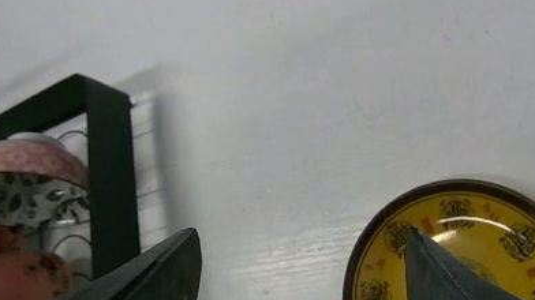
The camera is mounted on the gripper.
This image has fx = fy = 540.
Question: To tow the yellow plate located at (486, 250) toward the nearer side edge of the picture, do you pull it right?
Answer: yes

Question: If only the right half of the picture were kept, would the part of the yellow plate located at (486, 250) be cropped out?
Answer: no

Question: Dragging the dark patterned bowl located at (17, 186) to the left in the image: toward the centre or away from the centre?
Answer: away from the centre

